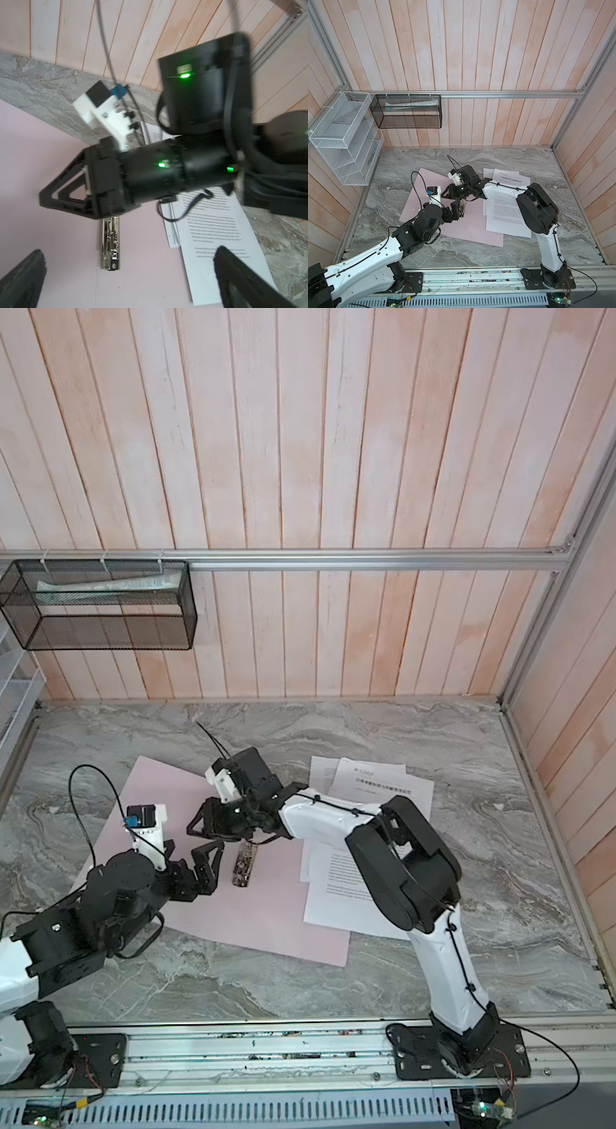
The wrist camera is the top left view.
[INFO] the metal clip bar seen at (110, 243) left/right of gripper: left
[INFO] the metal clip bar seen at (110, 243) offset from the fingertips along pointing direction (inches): 5
